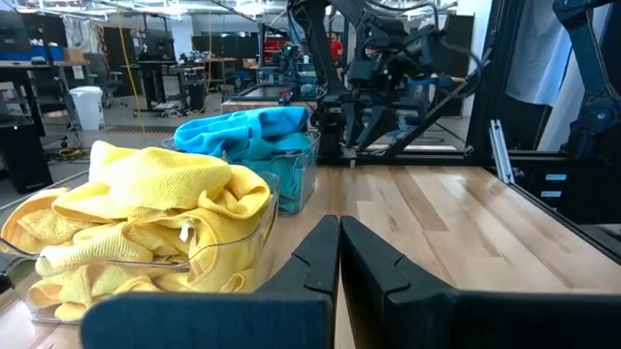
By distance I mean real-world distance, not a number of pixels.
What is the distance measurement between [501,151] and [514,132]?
2.639 meters

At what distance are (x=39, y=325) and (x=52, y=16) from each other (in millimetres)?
4576

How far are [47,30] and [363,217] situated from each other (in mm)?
4526

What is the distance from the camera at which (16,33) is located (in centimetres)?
319.1

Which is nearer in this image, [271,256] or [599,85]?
[271,256]

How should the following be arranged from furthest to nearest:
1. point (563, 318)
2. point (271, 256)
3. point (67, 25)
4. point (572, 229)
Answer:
1. point (67, 25)
2. point (572, 229)
3. point (271, 256)
4. point (563, 318)

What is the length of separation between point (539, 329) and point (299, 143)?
511mm

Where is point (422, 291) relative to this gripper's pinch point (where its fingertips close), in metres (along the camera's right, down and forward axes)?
(0.010, 0.002, -0.052)

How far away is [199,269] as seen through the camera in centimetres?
25.8

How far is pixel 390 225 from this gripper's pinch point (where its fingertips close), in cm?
40.1

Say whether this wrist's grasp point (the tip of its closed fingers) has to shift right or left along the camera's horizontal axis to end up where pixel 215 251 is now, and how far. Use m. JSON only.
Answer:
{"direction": "left", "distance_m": 0.088}

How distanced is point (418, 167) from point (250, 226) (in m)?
0.558

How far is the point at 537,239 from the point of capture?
0.452 m

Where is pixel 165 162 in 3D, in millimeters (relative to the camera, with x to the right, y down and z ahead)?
(-135, -14, 286)

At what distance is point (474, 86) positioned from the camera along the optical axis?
67.9 centimetres

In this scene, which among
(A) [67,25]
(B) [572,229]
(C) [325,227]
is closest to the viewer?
(C) [325,227]

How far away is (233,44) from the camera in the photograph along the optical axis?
4430 millimetres

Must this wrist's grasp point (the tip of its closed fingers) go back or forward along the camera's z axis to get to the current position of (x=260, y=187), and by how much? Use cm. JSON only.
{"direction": "forward", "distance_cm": 20.6}

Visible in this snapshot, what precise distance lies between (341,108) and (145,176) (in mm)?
394

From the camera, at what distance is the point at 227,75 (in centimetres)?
460.0

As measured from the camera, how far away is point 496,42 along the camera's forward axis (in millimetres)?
642

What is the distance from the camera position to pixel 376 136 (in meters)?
0.538

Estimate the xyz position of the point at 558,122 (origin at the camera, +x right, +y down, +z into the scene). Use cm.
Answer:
(194.1, -43.8, 245.9)

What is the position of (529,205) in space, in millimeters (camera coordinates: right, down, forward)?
(387, 48, 557)

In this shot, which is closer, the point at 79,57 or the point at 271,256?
the point at 271,256

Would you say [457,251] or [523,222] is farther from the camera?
[523,222]

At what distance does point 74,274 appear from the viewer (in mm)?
254
